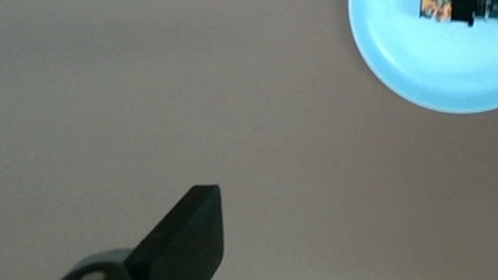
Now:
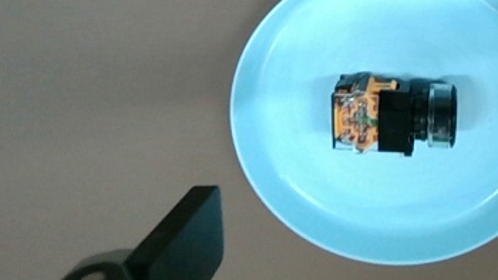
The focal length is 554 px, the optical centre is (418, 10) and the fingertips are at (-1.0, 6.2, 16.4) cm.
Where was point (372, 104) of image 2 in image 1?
out of view
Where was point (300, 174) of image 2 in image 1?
[392, 42]
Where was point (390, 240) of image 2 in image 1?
[454, 94]
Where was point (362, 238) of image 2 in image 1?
[434, 91]
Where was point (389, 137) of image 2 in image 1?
[459, 11]
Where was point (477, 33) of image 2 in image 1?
out of view
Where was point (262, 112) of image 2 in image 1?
out of view
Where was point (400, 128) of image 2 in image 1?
[467, 5]
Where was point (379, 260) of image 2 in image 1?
[445, 109]
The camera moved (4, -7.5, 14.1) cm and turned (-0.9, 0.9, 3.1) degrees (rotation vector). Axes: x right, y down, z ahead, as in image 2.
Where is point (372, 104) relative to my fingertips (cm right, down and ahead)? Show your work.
In image 1: out of view, so can't triangulate
Depth ≈ 29.2 cm
Right of the camera = (x − centre x) × depth / focal length = (372 − 418) × 29.2 / 554 = -2.4 cm
Down from the camera = (y − centre y) × depth / focal length = (104 − 10) × 29.2 / 554 = 5.0 cm
From the fingertips = (right, down, depth) − fingertips = (-2.4, 5.0, 29.2) − (-1.0, 6.2, 16.4) = (-1.4, -1.2, 12.8) cm
If I closed now, would that point be between the fingertips? no
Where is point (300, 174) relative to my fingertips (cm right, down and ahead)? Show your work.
In image 1: (392, 42)
Lens distortion: small
Without the rotation = (392, 42) rotated by (0.9, -0.9, -3.1) degrees = (385, 35)
Parallax in y = 35 − 174 = -139 px
Pixels from centre = 35 − 10 = 25 px
Depth = (focal length × move down − pixels from centre × move ahead) / parallax = (554 × (-7.5) − 25 × 14.1) / (-139) = (-4155 − 352.5) / (-139) = -4507.5 / (-139) = 32.4 cm
Right of the camera = (x − centre x) × depth / focal length = (300 − 418) × 32.4 / 554 = -6.9 cm
Down from the camera = (y − centre y) × depth / focal length = (174 − 10) × 32.4 / 554 = 9.6 cm
From the fingertips = (right, down, depth) − fingertips = (-6.9, 9.6, 32.4) − (-1.0, 6.2, 16.4) = (-5.9, 3.4, 16.0) cm
If I closed now, would that point be between the fingertips? no
